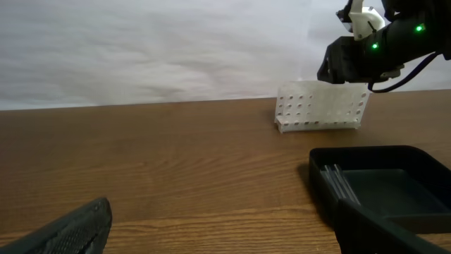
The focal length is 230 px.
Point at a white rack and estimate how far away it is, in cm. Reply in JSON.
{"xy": [320, 108], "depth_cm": 47.0}
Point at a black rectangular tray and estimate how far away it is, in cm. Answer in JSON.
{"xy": [317, 168], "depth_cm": 32.3}
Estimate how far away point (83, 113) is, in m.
0.580
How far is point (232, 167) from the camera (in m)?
0.388
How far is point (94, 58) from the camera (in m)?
0.560
